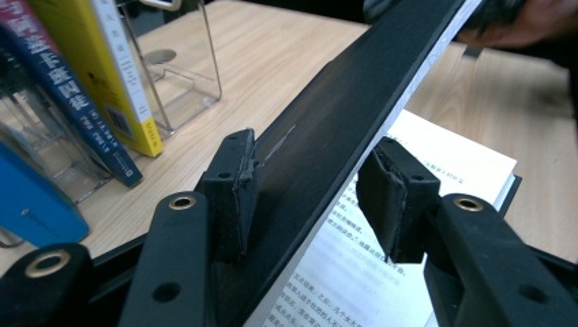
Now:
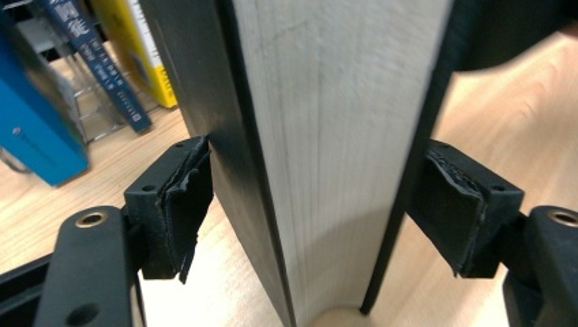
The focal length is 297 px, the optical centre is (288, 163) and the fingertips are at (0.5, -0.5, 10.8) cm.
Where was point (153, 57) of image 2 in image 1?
[140, 113]
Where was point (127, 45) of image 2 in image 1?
[106, 102]
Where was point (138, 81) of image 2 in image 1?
[120, 135]
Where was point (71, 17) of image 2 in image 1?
[73, 93]
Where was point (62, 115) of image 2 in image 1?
[46, 178]
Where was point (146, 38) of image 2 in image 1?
[134, 97]
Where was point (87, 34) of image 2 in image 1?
[87, 106]
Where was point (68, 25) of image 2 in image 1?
[70, 101]
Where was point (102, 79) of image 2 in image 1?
[99, 144]
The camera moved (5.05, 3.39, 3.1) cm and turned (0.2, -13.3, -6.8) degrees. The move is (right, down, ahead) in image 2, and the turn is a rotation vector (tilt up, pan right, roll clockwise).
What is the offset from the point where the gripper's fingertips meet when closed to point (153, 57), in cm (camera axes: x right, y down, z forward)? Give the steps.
In image 1: (140, 113)
Lens distortion: small
Corrected for the turn = (140, 113) rotated by (-0.2, 13.3, 6.8) degrees = (224, 106)
Disparity in x = 224 - 153 = 71 px
Pixels from centre = 224 - 288 = -64 px
Depth = (focal length · move right - pixels from centre · move ahead) / disparity = (297 · 5.05 - (-64) · 3.1) / 71 = (1499.85 - (-198.4)) / 71 = 1698.25 / 71 = 23.9 cm
Right of the camera ≈ -11.0 cm
Down from the camera ≈ -8.6 cm
From the fingertips = (right, down, depth) - fingertips = (-11.0, -8.6, 23.9) - (0.5, -0.5, 10.8) = (-11.5, -8.1, 13.1) cm
Would the fingertips close on that exact spot? no
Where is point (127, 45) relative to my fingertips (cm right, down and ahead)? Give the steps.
In image 1: (106, 102)
Lens distortion: small
Corrected for the turn = (106, 102) rotated by (-0.2, 13.3, 6.8) degrees = (198, 94)
Disparity in x = 198 - 127 = 71 px
Pixels from centre = 198 - 288 = -90 px
Depth = (focal length · move right - pixels from centre · move ahead) / disparity = (297 · 5.05 - (-90) · 3.1) / 71 = (1499.85 - (-279)) / 71 = 1778.85 / 71 = 25.1 cm
Right of the camera ≈ -13.8 cm
Down from the camera ≈ -10.1 cm
From the fingertips = (right, down, depth) - fingertips = (-13.8, -10.1, 25.1) - (0.5, -0.5, 10.8) = (-14.3, -9.6, 14.3) cm
Would the fingertips close on that exact spot? no
